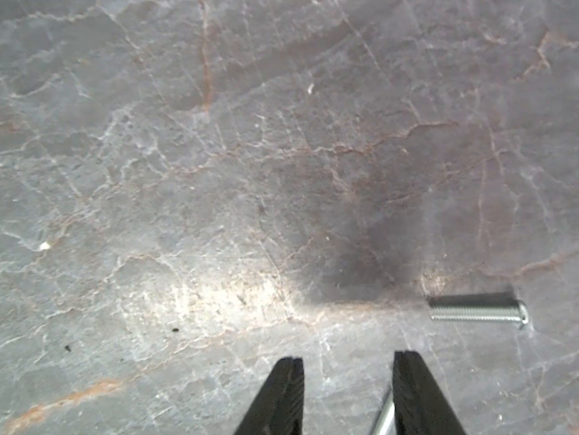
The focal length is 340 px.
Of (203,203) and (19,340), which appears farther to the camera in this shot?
(19,340)

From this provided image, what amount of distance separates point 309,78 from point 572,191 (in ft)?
0.316

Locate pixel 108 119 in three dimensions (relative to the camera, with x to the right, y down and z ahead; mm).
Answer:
(-59, -31, 124)

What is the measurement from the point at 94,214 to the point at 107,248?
0.012 meters

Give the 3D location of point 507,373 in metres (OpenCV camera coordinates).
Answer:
(0.084, 0.056, 0.124)

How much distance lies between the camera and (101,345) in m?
0.150

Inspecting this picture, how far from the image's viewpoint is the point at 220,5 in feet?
0.353

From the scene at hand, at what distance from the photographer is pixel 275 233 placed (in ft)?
0.410

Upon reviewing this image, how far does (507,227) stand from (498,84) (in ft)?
0.150

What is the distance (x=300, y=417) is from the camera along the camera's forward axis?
0.321 feet

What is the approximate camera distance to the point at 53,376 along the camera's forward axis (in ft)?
0.516

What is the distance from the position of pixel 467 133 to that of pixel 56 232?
14.8 cm

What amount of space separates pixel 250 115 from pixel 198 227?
0.042 m

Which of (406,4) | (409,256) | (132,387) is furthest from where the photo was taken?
(132,387)

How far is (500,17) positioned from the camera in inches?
3.64

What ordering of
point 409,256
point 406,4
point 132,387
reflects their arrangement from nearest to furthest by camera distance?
point 406,4 → point 409,256 → point 132,387

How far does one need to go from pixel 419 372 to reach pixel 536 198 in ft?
0.232

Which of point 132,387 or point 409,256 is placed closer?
point 409,256

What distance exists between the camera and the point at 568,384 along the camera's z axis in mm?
121

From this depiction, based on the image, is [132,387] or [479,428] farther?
[132,387]

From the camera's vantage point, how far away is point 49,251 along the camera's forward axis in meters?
0.142

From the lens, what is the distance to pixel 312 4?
4.03 inches

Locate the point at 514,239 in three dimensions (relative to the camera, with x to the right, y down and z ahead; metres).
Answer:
(0.079, 0.007, 0.110)
